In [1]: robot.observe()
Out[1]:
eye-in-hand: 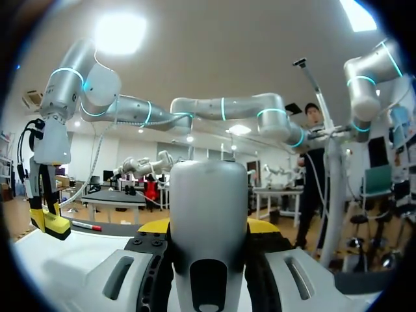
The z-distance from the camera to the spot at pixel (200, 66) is 1.8 m.
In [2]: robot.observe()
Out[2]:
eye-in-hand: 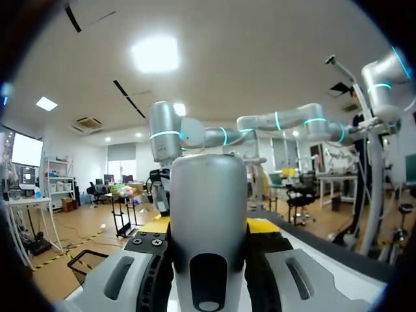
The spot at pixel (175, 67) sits 1.7 m from the camera.
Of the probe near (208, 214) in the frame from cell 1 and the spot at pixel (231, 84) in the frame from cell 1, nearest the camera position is the probe near (208, 214) in the frame from cell 1.
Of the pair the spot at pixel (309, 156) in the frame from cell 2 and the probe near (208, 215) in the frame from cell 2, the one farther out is the spot at pixel (309, 156) in the frame from cell 2.
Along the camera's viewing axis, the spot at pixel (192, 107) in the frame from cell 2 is 3.3 m out.
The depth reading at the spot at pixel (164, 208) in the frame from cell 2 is 0.4 m.
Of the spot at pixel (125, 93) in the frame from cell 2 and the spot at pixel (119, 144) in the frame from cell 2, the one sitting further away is the spot at pixel (119, 144) in the frame from cell 2.
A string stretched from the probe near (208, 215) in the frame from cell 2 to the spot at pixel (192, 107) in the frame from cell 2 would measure 3.5 m.
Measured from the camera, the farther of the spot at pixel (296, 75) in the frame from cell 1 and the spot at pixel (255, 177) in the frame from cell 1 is the spot at pixel (255, 177) in the frame from cell 1.
